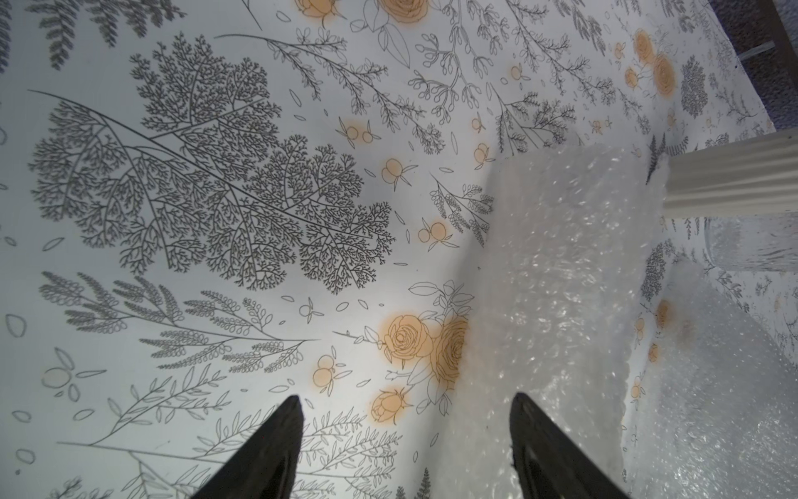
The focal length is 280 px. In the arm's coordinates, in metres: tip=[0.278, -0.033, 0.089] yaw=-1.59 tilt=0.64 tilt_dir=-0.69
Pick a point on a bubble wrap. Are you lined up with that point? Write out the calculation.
Bubble wrap: at (577, 205)
Going straight down, the gripper lands at: (349, 344)
Error right in the image ≈ 0.099 m
Error up in the image ≈ 0.071 m
Image right, in the arm's axes = (cos(yaw), sin(yaw)) = (cos(-1.59), sin(-1.59)) = (-0.019, -1.000)
Image up, in the arm's axes = (-sin(yaw), cos(yaw)) = (1.000, -0.019)
Move = error right × image right + error up × image up = 0.099 × (-0.019, -1.000) + 0.071 × (1.000, -0.019) = (0.069, -0.100) m
Target = tip + move = (0.278, -0.033) + (0.069, -0.100) = (0.347, -0.133) m
Distance to move = √(0.069² + (-0.100)²) = 0.121 m
Lined up (within 0.02 m)? 0.121 ≥ 0.02, so no
